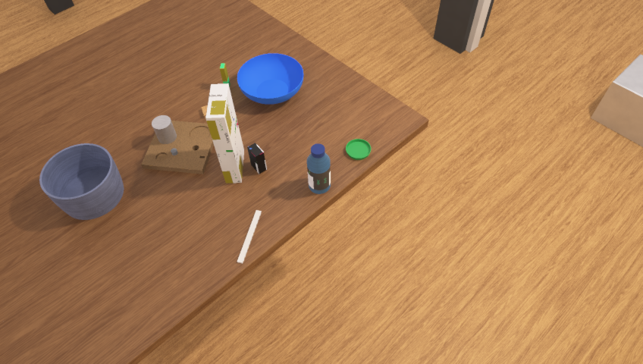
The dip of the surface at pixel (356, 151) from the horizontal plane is 0 deg.
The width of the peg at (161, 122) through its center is 5 centimeters.
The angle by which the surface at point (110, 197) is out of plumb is 5 deg.
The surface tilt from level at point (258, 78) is 31 deg.
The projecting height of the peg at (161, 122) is 5 centimeters.
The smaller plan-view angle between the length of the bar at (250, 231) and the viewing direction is 15 deg.
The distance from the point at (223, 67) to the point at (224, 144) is 33 centimeters.
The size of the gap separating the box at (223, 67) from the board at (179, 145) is 14 centimeters.
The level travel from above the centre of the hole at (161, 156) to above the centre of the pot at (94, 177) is 17 centimeters.
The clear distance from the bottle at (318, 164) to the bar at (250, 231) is 12 centimeters.
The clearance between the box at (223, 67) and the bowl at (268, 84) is 3 centimeters.
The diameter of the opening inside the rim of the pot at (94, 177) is 14 centimeters.
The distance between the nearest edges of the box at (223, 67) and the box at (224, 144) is 22 centimeters.
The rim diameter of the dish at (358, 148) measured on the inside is 6 centimeters.
